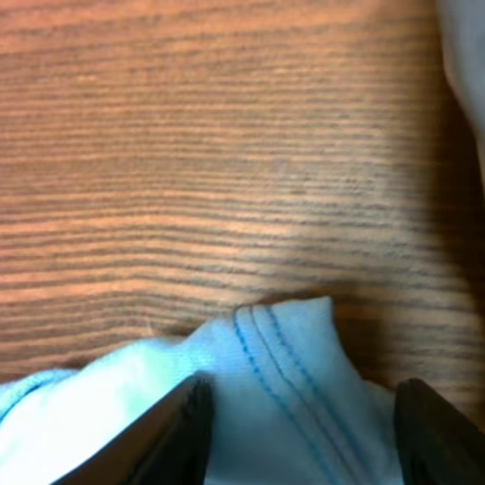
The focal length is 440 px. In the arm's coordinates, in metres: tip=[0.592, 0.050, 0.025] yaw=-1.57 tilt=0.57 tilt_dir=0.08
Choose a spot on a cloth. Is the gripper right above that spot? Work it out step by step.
Cloth: pixel (303, 416)
Where the gripper would land: (302, 394)
Gap right in the picture ≈ 0.000 m
Gap up in the picture ≈ -0.005 m
Picture right, in the arm's axes = (cos(yaw), sin(yaw)) = (cos(-1.57), sin(-1.57)) = (0.001, -1.000)
Picture up, in the arm's axes = (-sin(yaw), cos(yaw)) = (1.000, 0.001)
Move = gap right × picture right + gap up × picture up = 0.000 × (0.001, -1.000) + (-0.005) × (1.000, 0.001) = (-0.005, 0.000) m
New position = tip + move = (0.592, 0.050) + (-0.005, 0.000) = (0.587, 0.050) m
Length of the move = √((-0.005)² + 0.000²) = 0.005 m
Lined up (within 0.02 m)? 0.005 < 0.02, so yes
